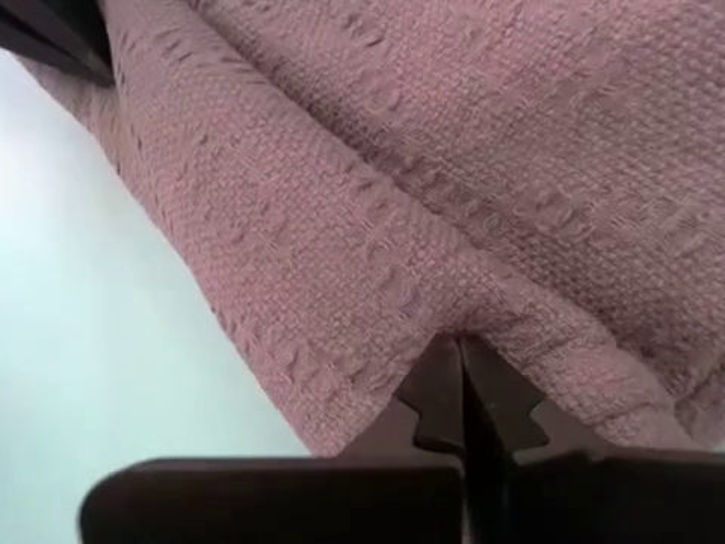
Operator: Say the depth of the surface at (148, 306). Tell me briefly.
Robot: Depth: 148 mm.
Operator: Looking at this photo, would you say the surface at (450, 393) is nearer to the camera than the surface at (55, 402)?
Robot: yes
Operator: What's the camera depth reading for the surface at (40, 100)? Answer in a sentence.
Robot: I'd say 169 mm.
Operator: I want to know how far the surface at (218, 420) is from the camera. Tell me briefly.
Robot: Approximately 139 mm.
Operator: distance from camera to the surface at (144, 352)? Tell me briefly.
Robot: Estimated at 150 mm.
